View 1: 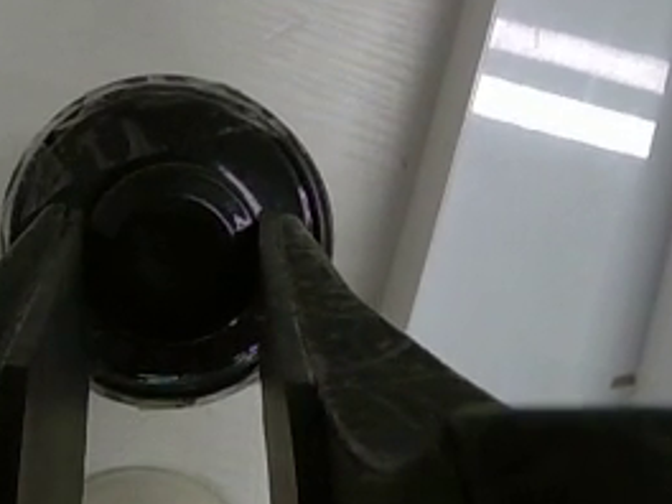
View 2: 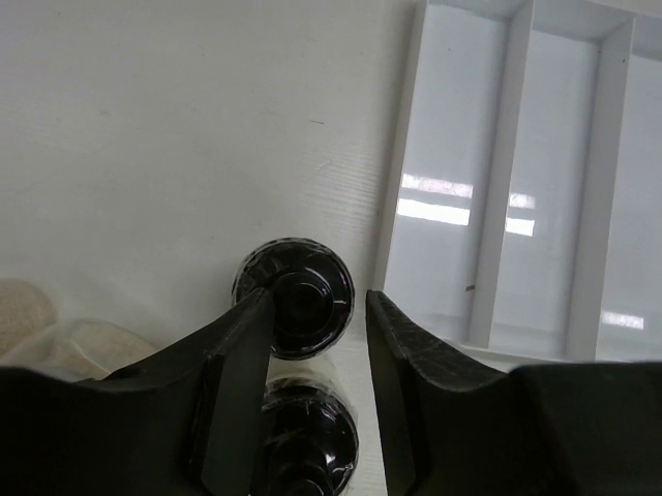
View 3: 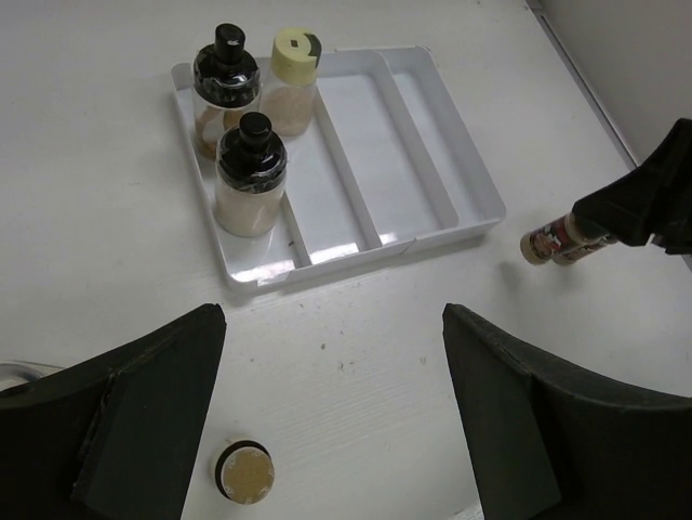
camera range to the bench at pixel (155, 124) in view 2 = 29 centimetres.
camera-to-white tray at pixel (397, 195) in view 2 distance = 28 centimetres.
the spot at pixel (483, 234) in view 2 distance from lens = 31 centimetres.
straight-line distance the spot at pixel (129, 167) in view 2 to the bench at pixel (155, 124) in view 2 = 4 centimetres.
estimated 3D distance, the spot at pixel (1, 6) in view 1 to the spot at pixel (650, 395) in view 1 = 22 centimetres.
